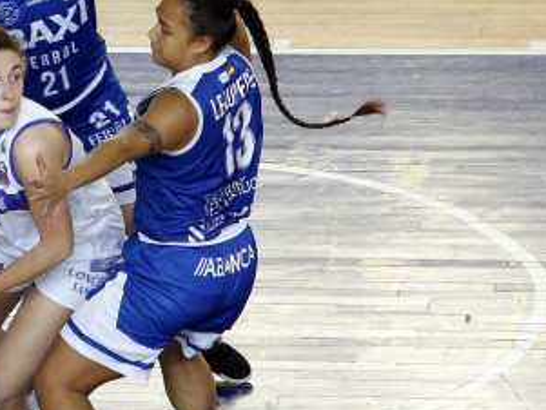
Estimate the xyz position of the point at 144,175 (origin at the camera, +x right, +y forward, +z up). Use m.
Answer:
(-0.39, 9.52, 0.09)

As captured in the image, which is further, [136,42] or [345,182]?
[136,42]

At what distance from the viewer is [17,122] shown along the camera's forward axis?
9.80 meters

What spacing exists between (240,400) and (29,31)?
5.38ft

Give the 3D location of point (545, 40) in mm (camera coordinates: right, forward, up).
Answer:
(1475, 16954, 891)

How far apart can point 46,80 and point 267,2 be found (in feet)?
22.8

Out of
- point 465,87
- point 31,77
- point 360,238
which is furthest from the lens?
point 465,87

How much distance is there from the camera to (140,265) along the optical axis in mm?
9660

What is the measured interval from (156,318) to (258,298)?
341 centimetres

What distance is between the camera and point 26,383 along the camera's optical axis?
9989mm

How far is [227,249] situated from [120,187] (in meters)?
2.09

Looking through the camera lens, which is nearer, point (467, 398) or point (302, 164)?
point (467, 398)

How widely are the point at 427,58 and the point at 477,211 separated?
9.71 ft

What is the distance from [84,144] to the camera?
458 inches

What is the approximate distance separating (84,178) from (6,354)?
3.67 ft

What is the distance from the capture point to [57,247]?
9471mm

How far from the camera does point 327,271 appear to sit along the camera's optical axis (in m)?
13.2

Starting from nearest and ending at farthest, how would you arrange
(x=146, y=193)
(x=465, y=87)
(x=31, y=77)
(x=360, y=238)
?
(x=146, y=193) → (x=31, y=77) → (x=360, y=238) → (x=465, y=87)

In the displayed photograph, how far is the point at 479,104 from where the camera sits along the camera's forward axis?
1580 centimetres

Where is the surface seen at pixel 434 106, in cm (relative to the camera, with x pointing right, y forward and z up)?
(82, 1582, 50)

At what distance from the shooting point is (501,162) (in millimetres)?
14692

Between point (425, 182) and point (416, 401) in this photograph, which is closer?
point (416, 401)

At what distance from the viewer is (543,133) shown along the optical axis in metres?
15.2
